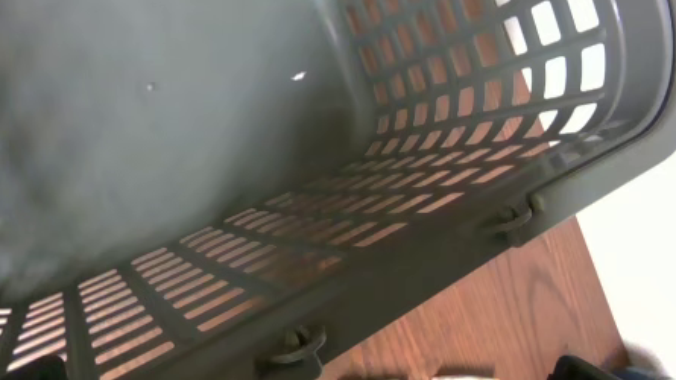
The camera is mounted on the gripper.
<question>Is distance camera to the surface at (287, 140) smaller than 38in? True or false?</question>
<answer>True.</answer>
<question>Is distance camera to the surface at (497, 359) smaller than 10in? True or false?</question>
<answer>False.</answer>
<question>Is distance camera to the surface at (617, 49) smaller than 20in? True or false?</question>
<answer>True.</answer>
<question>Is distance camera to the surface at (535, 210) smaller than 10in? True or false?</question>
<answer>True.</answer>
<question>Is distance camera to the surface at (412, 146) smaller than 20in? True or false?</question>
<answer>True.</answer>
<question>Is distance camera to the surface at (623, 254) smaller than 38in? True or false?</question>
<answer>True.</answer>
